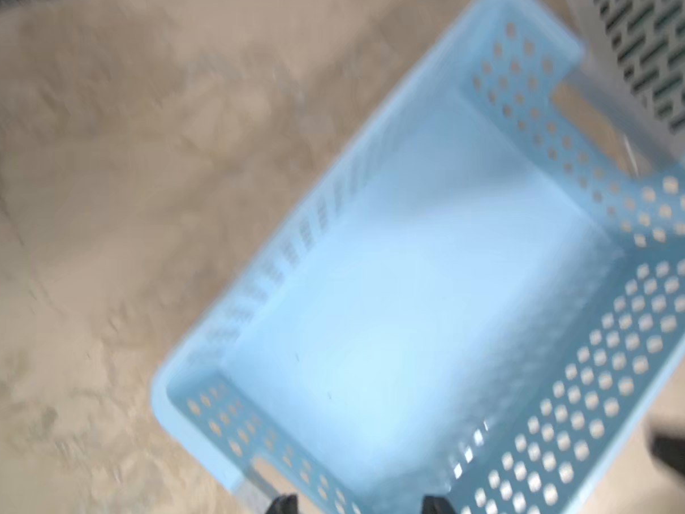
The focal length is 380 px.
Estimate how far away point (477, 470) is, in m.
0.28
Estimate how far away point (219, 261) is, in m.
0.27
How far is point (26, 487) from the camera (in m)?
0.25
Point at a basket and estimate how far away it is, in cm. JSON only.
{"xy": [446, 339], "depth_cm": 27.9}
